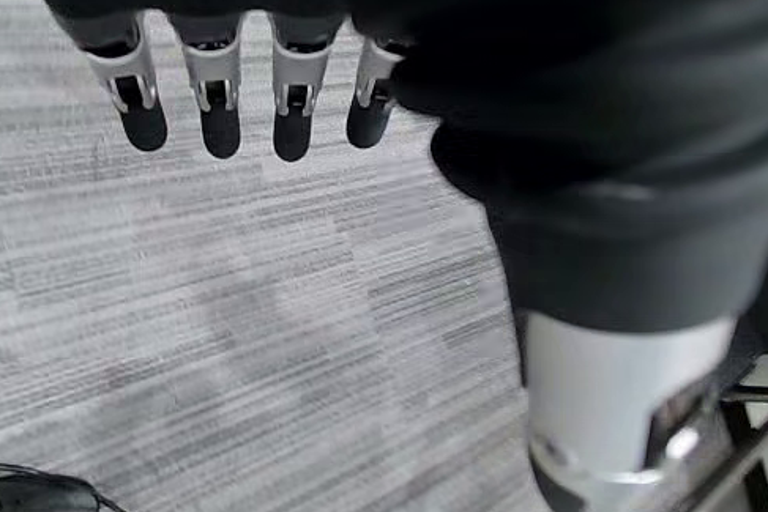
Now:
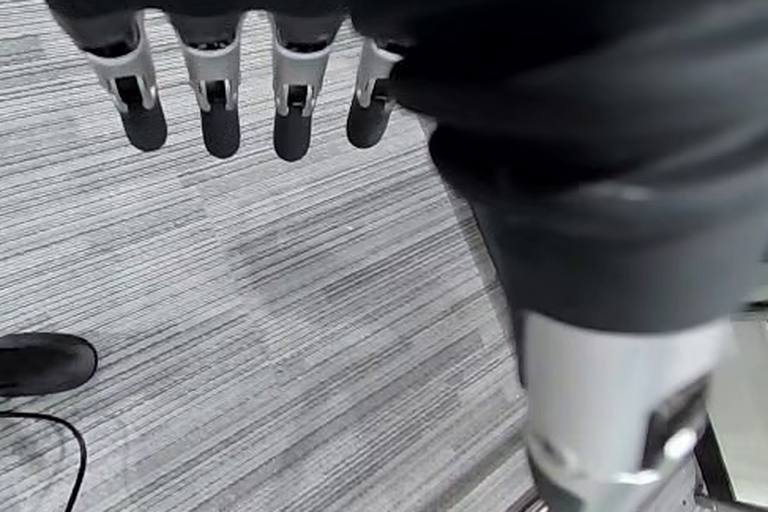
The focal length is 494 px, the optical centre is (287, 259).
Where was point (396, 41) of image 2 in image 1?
on the gripper
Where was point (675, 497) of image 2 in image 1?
out of view
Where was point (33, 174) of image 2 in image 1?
[230, 211]
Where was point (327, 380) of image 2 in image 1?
[447, 420]
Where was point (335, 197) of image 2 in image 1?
[459, 253]
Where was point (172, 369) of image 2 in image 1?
[323, 393]
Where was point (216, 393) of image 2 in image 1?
[357, 419]
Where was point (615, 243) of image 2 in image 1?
on the gripper
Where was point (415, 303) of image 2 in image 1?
hidden
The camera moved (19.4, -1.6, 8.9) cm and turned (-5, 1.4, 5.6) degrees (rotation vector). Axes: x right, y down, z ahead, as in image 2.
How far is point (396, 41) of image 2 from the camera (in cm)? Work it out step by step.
Match in image 1: it moves with the camera, so can't triangulate
Depth by eye ≈ 6.2 cm
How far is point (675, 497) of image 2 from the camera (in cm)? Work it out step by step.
Match in image 1: out of view, so can't triangulate
Depth by eye ≈ 102.4 cm
